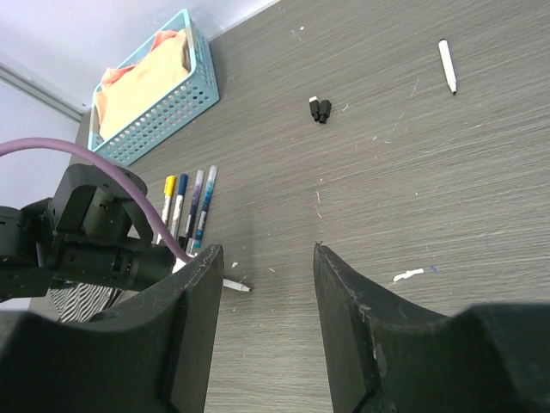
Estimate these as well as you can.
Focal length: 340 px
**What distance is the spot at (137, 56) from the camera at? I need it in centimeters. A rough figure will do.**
Around 72 centimeters.

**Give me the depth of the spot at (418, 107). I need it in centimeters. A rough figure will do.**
Around 41 centimeters.

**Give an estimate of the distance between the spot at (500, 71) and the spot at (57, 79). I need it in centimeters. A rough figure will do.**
Around 99 centimeters.

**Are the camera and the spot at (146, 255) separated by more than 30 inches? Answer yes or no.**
No.

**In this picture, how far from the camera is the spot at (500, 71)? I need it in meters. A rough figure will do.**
Around 0.38 meters.

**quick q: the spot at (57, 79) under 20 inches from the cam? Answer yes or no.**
No.

